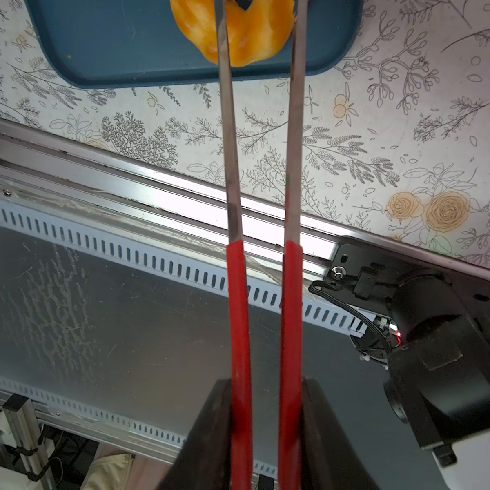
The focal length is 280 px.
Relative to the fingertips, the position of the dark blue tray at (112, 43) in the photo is higher.
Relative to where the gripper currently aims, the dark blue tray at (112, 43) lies 0.133 m to the left and 0.127 m up.
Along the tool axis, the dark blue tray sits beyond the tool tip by 0.225 m.
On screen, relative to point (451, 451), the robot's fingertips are higher.
